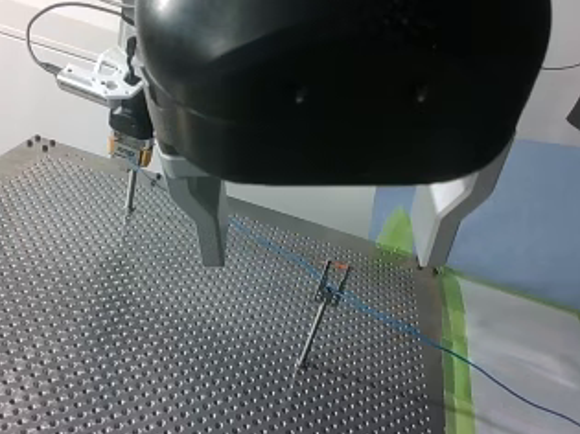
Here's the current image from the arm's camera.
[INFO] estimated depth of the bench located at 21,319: 67.0 cm
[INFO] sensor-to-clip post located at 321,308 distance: 69.2 cm
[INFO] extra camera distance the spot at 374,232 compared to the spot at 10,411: 74.4 cm
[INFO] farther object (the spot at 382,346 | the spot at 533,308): the spot at 533,308
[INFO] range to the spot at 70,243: 82.3 cm
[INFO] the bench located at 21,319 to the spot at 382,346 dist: 48.6 cm
